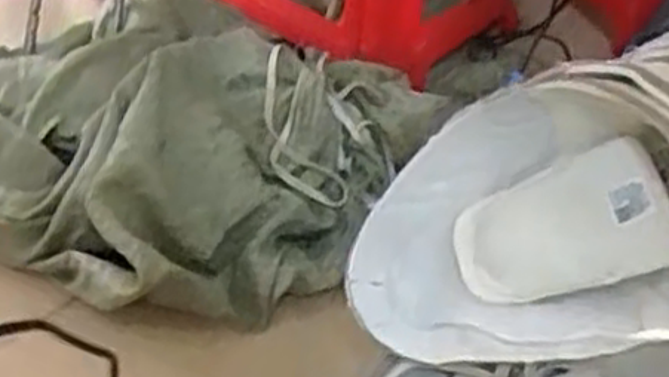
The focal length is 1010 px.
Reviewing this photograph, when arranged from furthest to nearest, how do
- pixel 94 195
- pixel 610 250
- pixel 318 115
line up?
pixel 318 115
pixel 94 195
pixel 610 250

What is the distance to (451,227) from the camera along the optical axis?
0.641 meters

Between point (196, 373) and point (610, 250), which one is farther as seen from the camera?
point (196, 373)

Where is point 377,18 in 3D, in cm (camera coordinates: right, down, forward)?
(4.6, -18.1, 106.6)

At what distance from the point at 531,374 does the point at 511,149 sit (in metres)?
0.143

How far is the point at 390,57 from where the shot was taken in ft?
3.659

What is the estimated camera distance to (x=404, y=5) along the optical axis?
104.0 cm

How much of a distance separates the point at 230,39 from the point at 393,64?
0.599 ft

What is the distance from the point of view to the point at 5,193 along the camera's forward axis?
923 millimetres

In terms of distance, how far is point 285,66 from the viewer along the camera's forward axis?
1.032m

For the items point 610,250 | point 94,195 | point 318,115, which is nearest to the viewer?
point 610,250

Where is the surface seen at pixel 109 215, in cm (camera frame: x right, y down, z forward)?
(-18.6, 2.2, 84.9)

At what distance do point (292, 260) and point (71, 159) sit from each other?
223 mm

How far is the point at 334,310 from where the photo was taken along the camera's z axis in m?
0.917

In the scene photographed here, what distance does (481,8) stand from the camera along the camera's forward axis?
125.5 cm

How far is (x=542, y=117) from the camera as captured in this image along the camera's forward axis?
62.3 centimetres

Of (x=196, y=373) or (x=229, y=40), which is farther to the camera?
(x=229, y=40)

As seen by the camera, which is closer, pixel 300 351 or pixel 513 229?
pixel 513 229

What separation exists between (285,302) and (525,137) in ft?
1.183

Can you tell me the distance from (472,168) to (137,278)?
13.08 inches

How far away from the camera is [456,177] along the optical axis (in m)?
0.648

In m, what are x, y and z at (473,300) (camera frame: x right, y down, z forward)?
(0.088, 0.071, 0.637)

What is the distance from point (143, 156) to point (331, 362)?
0.242m
